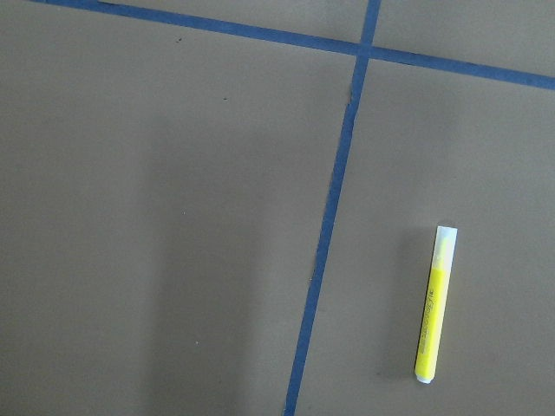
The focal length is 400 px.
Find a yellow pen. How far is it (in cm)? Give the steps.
Pixel: (446, 234)
Edge pixels: (422, 382), (447, 227)
Span in the image = sqrt((447 - 422)^2 + (382 - 227)^2) = 157 px
Physical span ≈ 13.3 cm
Depth = focal length * physical span / span in the image = 400 * 13.3 / 157 = 33.9 cm
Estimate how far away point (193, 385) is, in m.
0.362
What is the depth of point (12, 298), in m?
0.372
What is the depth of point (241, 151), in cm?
35.0
